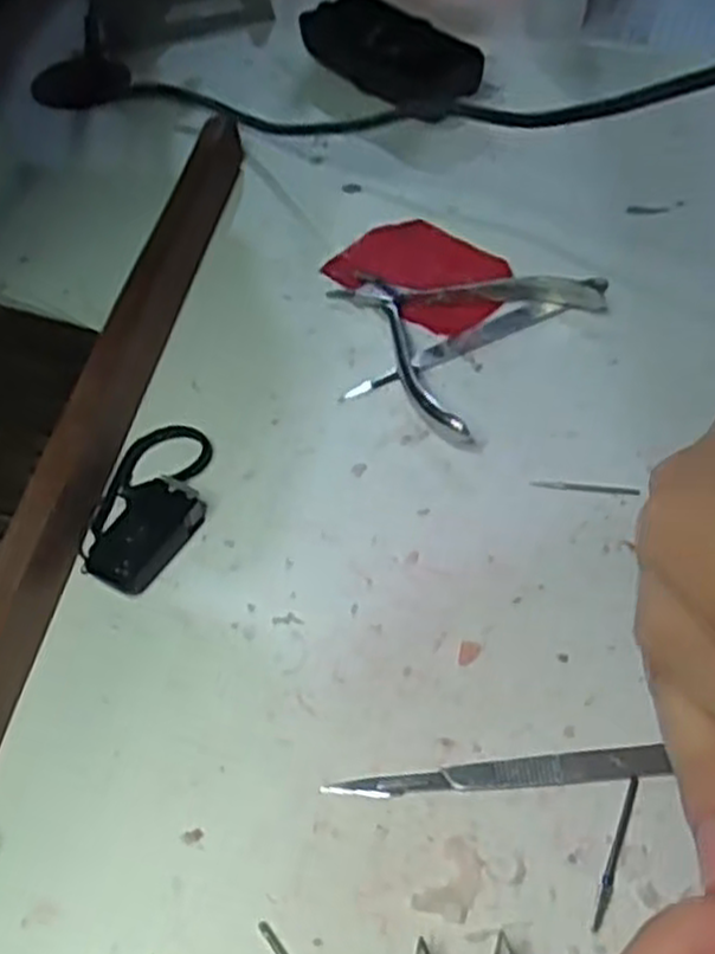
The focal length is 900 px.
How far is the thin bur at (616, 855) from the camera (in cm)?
27.1
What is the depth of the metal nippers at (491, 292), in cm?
39.9
